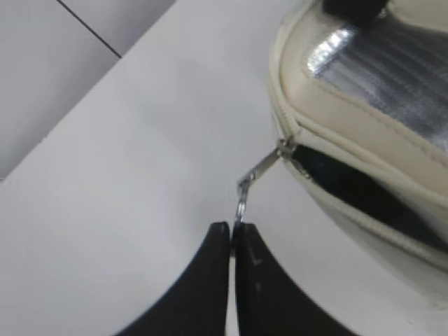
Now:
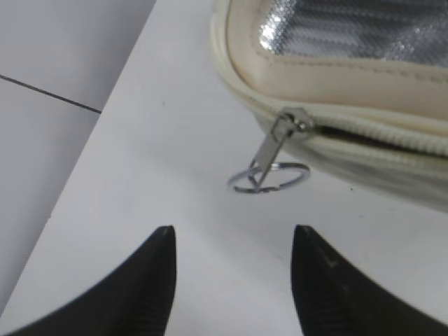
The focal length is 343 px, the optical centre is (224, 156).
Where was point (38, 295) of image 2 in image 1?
[14, 197]
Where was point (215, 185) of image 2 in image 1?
[223, 146]
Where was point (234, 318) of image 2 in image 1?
hidden
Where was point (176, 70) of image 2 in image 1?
[216, 36]
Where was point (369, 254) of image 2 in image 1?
[341, 235]
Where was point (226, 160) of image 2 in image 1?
[239, 127]
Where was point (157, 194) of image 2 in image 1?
[164, 139]
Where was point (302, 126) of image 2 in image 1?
moved
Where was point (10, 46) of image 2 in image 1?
out of view
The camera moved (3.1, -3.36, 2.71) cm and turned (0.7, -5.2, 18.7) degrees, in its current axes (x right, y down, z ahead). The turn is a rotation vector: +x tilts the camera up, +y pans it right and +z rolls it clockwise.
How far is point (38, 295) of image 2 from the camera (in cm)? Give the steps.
In image 1: (14, 197)
Lens distortion: small
Without the rotation = (14, 197) rotated by (-0.7, 5.2, -18.7) degrees = (77, 257)
Parallax in x = 77 − 38 = 39 px
Pixels from centre = 77 − 224 = -147 px
Depth = (focal length × move right − pixels from centre × move ahead) / parallax = (343 × 3.1 − (-147) × 2.71) / 39 = (1063.3 − (-398.37)) / 39 = 1461.67 / 39 = 37.5 cm
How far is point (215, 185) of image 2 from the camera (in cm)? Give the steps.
In image 1: (223, 146)
Lens distortion: small
Without the rotation = (223, 146) rotated by (-0.7, 5.2, -18.7) degrees = (251, 146)
Parallax in y = 146 − 185 = -39 px
Pixels from centre = 146 − 156 = -10 px
Depth = (focal length × move down − pixels from centre × move ahead) / parallax = (343 × (-3.36) − (-10) × 2.71) / (-39) = (-1152.48 − (-27.1)) / (-39) = -1125.38 / (-39) = 28.9 cm
